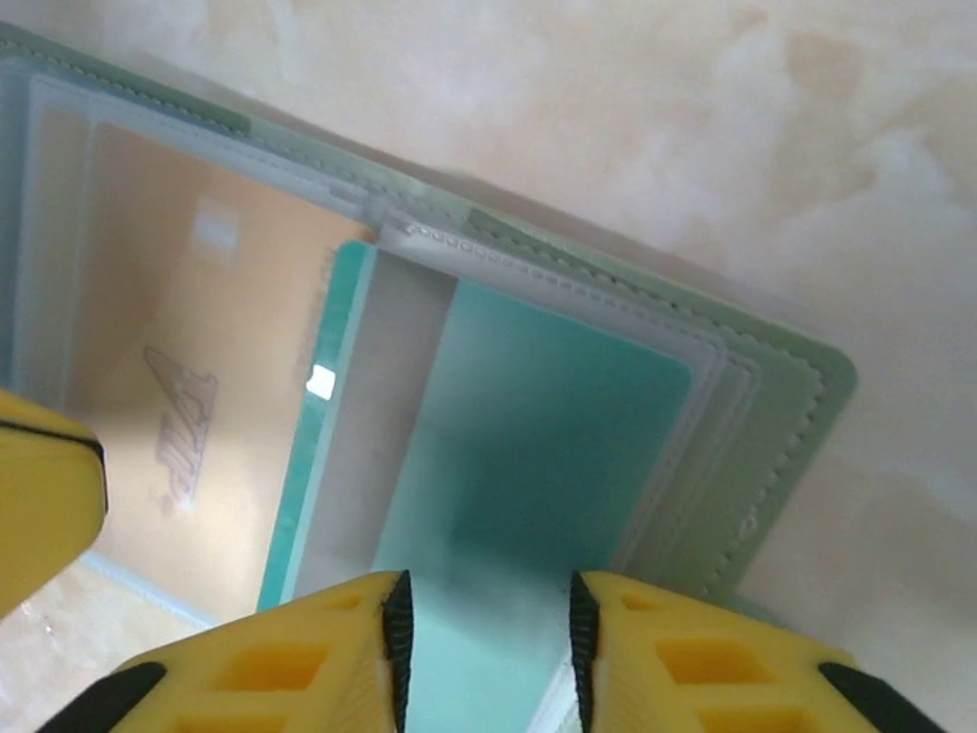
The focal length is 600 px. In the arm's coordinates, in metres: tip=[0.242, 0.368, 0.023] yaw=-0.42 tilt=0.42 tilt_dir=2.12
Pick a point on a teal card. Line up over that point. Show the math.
Teal card: at (550, 413)
Spot straight below the gripper: (510, 572)
Error right in the picture ≈ 0.006 m
Error up in the picture ≈ 0.028 m
Picture right, in the arm's axes = (cos(yaw), sin(yaw)) = (cos(-0.42), sin(-0.42)) = (0.913, -0.408)
Picture up, in the arm's axes = (-sin(yaw), cos(yaw)) = (0.408, 0.913)
Move = error right * picture right + error up * picture up = 0.006 * (0.913, -0.408) + 0.028 * (0.408, 0.913) = (0.017, 0.023) m
Target = tip + move = (0.242, 0.368) + (0.017, 0.023) = (0.259, 0.391) m
Length of the move = sqrt(0.017^2 + 0.023^2) = 0.029 m
Lined up already (within 0.02 m)? 0.029 >= 0.02, so no
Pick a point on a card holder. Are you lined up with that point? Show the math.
Card holder: at (794, 397)
Spot straight below the gripper: (510, 572)
Error right in the picture ≈ 0.041 m
Error up in the picture ≈ 0.034 m
Picture right, in the arm's axes = (cos(yaw), sin(yaw)) = (cos(-0.42), sin(-0.42)) = (0.913, -0.408)
Picture up, in the arm's axes = (-sin(yaw), cos(yaw)) = (0.408, 0.913)
Move = error right * picture right + error up * picture up = 0.041 * (0.913, -0.408) + 0.034 * (0.408, 0.913) = (0.051, 0.014) m
Target = tip + move = (0.242, 0.368) + (0.051, 0.014) = (0.293, 0.382) m
Length of the move = sqrt(0.051^2 + 0.014^2) = 0.053 m
Lined up (within 0.02 m)? 0.053 >= 0.02, so no
